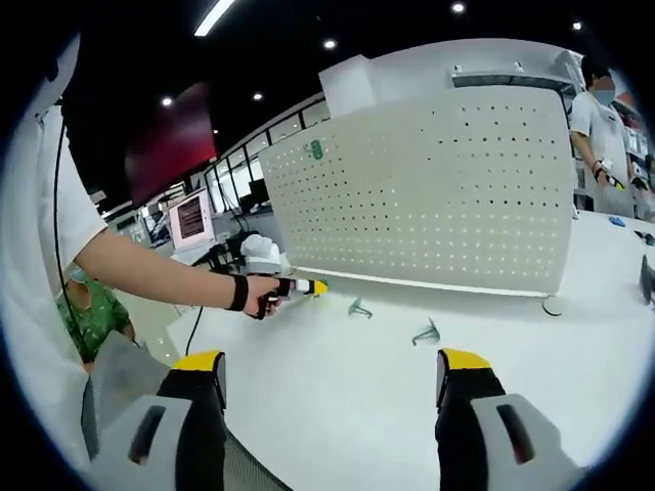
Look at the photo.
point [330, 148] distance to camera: 0.414 m
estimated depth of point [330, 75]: 2.226 m
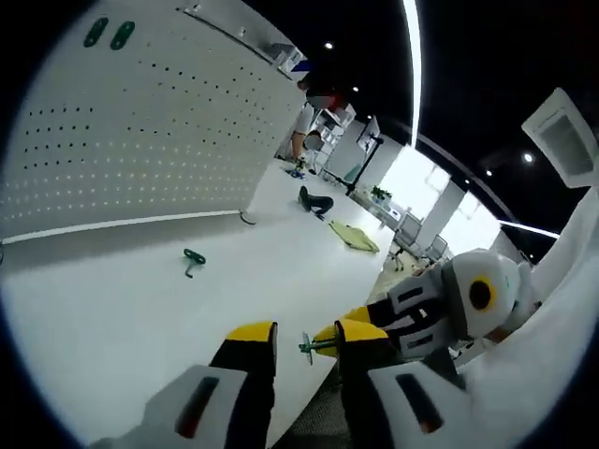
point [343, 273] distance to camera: 0.566 m
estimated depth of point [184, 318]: 0.216 m
